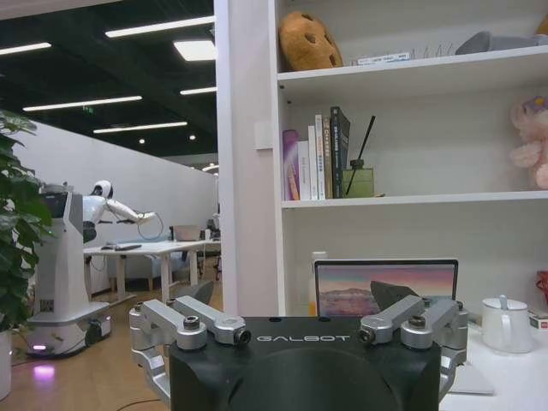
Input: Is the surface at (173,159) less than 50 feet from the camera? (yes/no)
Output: Yes.
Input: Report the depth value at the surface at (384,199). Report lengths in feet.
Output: 2.8 feet.
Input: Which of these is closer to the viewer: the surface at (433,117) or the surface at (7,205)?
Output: The surface at (433,117) is nearer.
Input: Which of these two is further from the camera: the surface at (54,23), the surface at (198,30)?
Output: The surface at (198,30).
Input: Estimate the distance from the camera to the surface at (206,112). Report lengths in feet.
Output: Looks like 20.8 feet.
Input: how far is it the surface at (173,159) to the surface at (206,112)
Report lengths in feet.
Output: Close to 3.8 feet.
